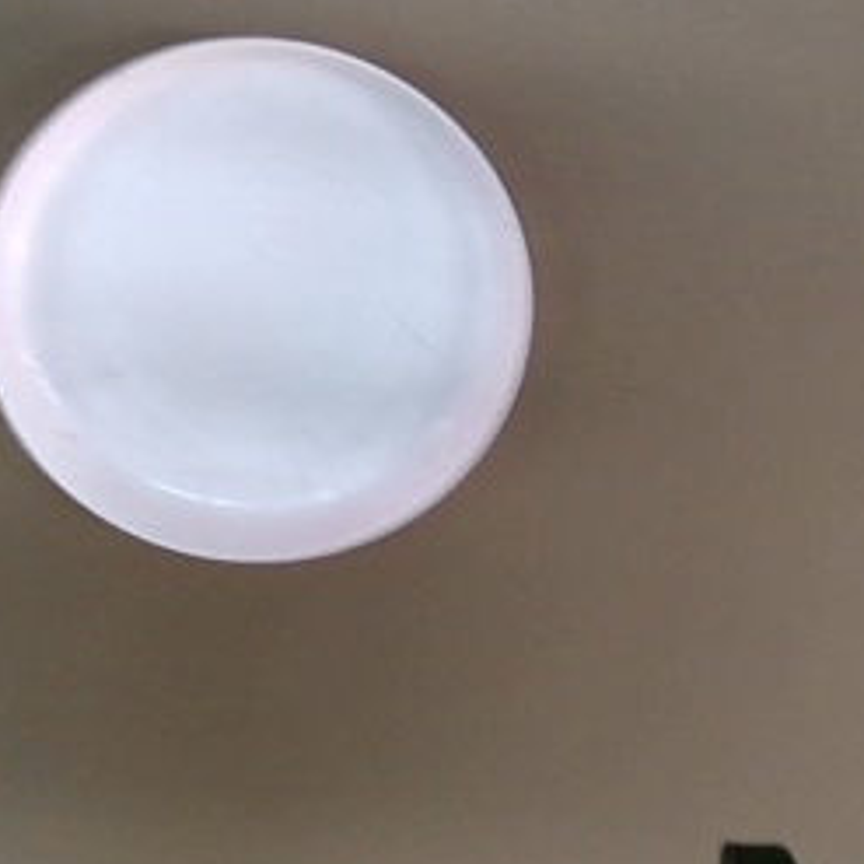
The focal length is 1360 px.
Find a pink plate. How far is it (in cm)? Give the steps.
Location: (253, 302)
Opposite edges: (253, 40), (253, 561)
Size in pixels = 561 - 40 = 521 px
Real size: about 18.2 cm
Distance from the camera = focal length * real size / size in pixels = 1360 * 18.2 / 521 = 47.5 cm
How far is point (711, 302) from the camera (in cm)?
48.8
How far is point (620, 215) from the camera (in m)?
0.47
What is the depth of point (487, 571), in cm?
51.6
